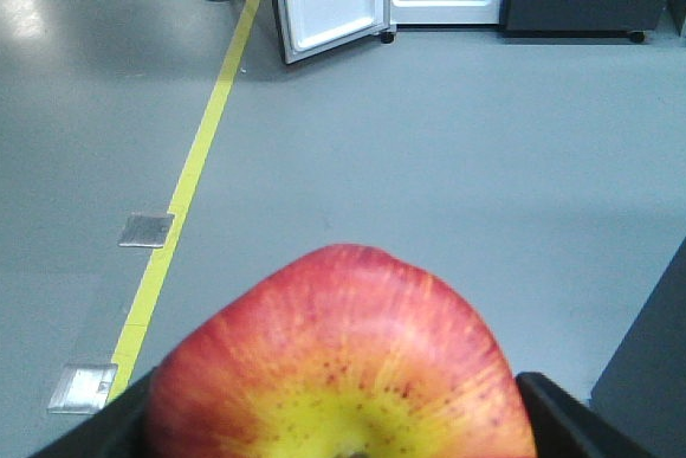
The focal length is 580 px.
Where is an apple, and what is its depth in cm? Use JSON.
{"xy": [337, 423], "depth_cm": 9.8}
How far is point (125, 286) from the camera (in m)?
1.41
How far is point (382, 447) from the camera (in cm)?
9.9
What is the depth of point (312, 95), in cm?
184.7
